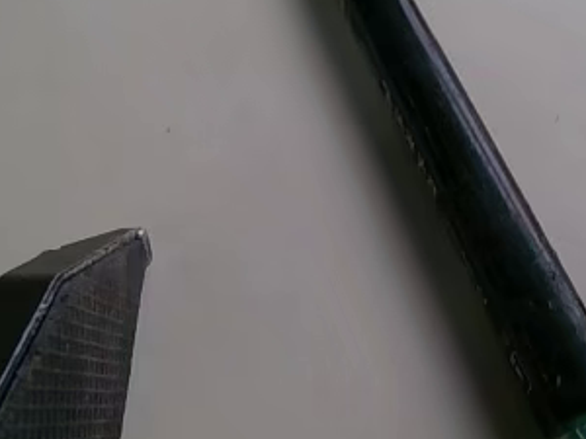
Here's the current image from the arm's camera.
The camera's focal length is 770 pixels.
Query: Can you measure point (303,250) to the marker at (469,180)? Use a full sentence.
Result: Point (303,250) and the marker at (469,180) are 1.0 inches apart.
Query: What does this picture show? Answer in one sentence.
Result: A close-up of a dark, shiny rod-like object lying diagonally on a plain pale surface, with a dark gripper finger at the lower left.
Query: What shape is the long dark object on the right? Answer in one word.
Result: Cylindrical
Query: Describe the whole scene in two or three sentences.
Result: A plain light grey surface fills most of the view, with a few tiny dark specks on it. A glossy, dark rod-shaped object with worn, pale markings runs from the top down to the lower right, with a bit of green at its lower end. At the lower left, a dark gripper finger with a ridged, grid-like face points into the frame.
